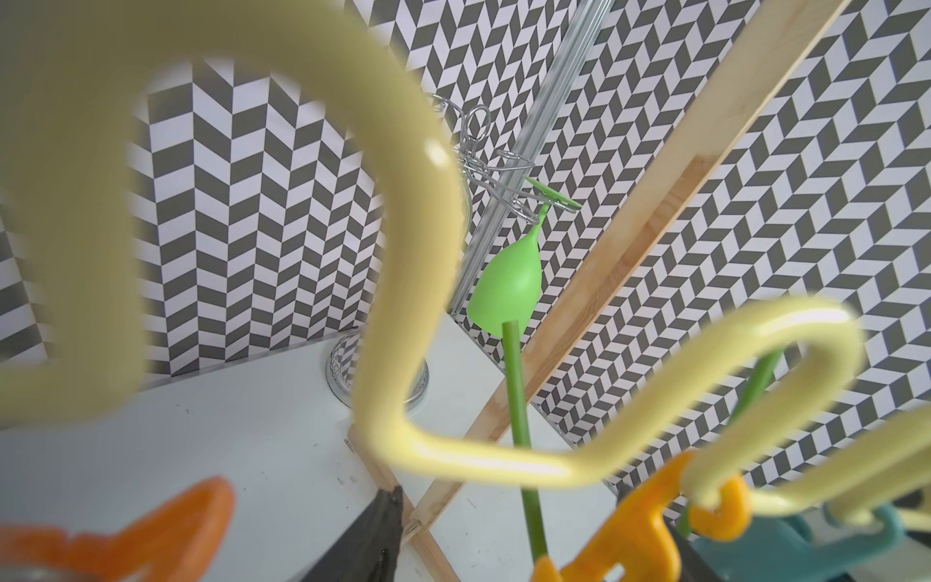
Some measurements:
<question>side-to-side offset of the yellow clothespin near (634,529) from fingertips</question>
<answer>3.2 cm right</answer>
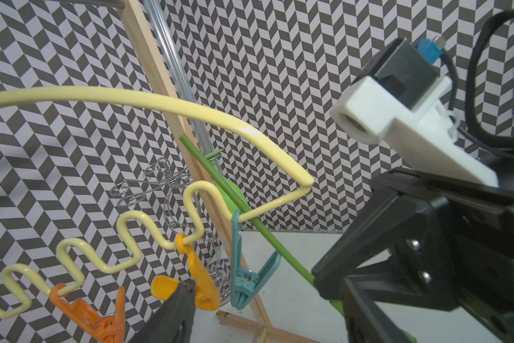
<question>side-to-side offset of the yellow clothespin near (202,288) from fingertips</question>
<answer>3.9 cm left</answer>
